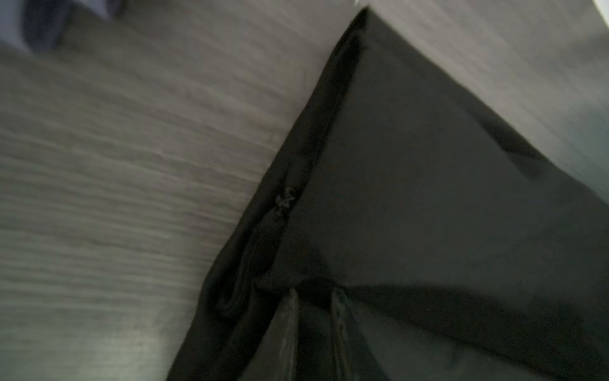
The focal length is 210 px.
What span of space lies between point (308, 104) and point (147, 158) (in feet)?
0.232

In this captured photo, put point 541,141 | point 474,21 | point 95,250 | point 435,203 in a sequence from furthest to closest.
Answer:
point 541,141 > point 474,21 > point 435,203 > point 95,250

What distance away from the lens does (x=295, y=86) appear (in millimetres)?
102

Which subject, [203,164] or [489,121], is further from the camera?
[489,121]

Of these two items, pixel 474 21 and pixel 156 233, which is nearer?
pixel 156 233

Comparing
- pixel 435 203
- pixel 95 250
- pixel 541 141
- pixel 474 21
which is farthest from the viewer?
pixel 541 141

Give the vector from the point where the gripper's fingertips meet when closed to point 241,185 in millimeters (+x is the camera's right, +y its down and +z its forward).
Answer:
(-31, -50, 0)

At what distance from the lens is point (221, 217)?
93 millimetres

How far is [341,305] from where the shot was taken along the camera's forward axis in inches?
3.22

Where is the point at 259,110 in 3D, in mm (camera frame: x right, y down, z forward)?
(-23, -31, 96)

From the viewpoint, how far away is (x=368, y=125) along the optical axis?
4.33 inches

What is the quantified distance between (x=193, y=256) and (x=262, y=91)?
0.074 metres

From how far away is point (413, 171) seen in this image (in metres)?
0.114

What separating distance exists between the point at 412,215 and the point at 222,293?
9.9cm

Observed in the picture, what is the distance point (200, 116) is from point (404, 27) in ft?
0.394

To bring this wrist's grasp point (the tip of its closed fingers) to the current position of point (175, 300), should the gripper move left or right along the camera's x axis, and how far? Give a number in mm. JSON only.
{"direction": "left", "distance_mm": 56}

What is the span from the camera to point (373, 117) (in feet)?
0.364

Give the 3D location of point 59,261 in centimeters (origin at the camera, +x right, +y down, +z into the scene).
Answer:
(-8.7, 2.5, 7.4)

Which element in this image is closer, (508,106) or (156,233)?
(156,233)

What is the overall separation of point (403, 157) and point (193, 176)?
0.333 ft

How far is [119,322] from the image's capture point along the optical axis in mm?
81

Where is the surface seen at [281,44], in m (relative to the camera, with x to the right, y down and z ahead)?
(-0.013, -0.060, 0.098)

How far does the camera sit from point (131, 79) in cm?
7.9

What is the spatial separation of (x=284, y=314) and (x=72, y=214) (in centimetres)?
8.2

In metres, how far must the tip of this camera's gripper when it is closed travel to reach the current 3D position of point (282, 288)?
0.014

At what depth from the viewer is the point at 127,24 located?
77mm

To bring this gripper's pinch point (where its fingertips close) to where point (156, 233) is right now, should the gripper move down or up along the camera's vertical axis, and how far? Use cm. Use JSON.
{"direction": "up", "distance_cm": 3.2}
